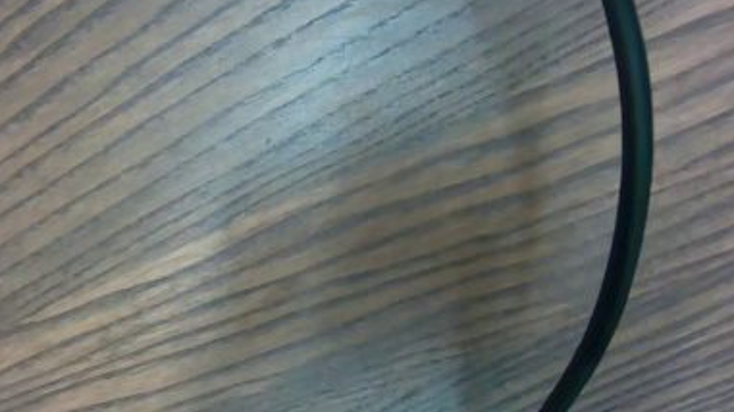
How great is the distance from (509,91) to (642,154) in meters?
0.042

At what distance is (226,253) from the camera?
0.201 metres

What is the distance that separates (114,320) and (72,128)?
2.61 inches

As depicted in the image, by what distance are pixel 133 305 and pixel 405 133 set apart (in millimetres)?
107

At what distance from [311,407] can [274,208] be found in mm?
68

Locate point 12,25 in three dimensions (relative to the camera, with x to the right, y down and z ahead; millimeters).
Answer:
(-116, -59, 195)

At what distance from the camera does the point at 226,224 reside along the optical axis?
0.200m

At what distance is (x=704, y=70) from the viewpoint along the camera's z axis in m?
0.191

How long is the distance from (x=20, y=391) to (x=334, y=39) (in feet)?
0.539

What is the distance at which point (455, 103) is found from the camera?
194 millimetres

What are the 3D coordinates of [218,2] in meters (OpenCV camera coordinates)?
(-0.046, -0.063, 0.193)

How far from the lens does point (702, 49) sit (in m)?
0.191

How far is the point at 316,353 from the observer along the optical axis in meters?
0.204

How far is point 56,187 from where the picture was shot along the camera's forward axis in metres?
0.201

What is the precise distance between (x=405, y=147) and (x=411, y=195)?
15 mm

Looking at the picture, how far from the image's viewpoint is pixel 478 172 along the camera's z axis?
196mm

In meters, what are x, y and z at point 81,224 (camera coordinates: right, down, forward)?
(-0.096, 0.006, 0.202)

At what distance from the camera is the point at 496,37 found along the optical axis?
0.192 meters
